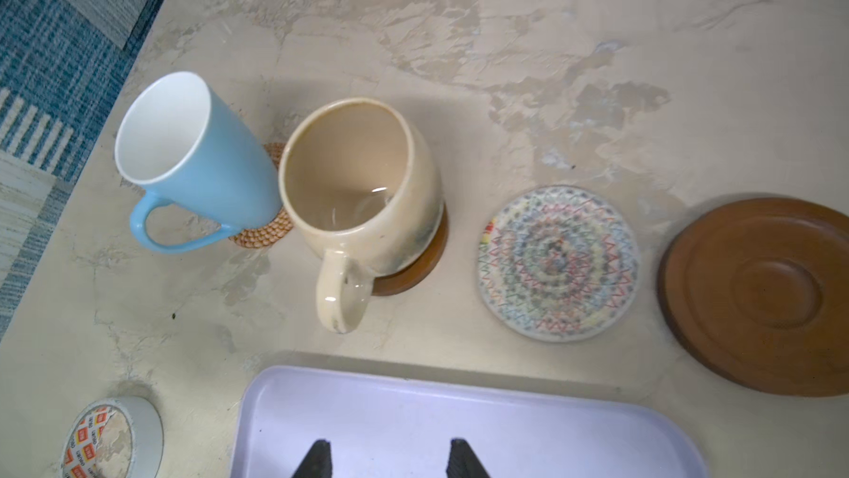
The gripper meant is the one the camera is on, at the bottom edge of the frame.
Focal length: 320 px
Q1. Right or left: which way to slide the gripper toward the brown wooden coaster at x=752, y=278? Tell me briefly.
A1. Should be right.

Q2. Looking at this wrist-camera photo, should the end effector go up or down to be pointed right at the speckled white mug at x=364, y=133? Tell me briefly.
A2. Up from the camera's view.

Q3. Check: the speckled white mug lies to the left of the end effector? Answer yes or no.
A3. yes

Q4. Along the direction of approach, how far does the speckled white mug lie ahead of the tips (cm)? Tell me briefly.
A4. 16.7 centimetres or so.

Q5. how much further does the gripper need to advance to be level with the brown wooden coaster at x=752, y=278
(Unit: cm) Tell me briefly.
A5. 11.2 centimetres ahead.

